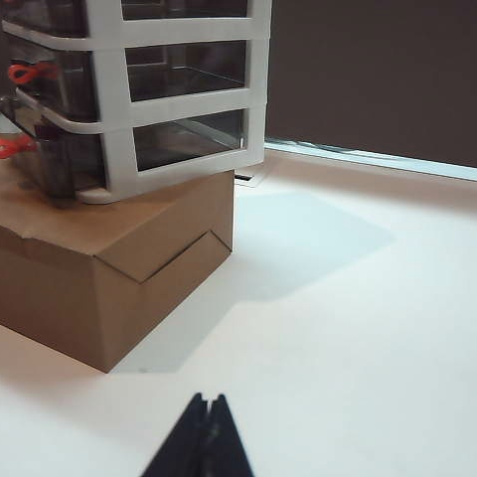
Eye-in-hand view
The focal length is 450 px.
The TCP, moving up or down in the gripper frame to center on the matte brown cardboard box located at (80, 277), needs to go 0.08 m down.
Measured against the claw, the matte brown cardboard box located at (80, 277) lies left.
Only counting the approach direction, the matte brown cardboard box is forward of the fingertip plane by 0.15 m.
